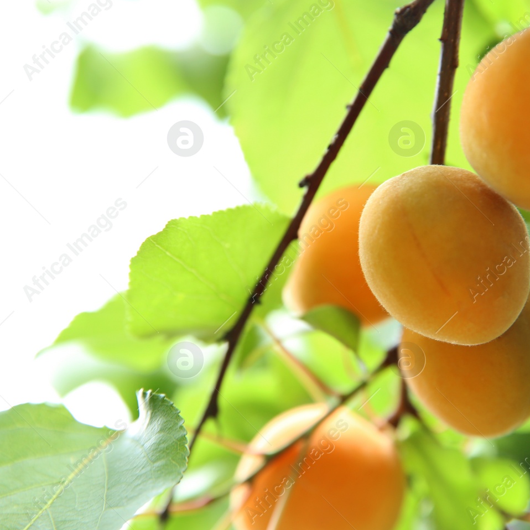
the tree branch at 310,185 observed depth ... 21.7 centimeters
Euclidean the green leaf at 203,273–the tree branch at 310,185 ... 4.1 centimeters
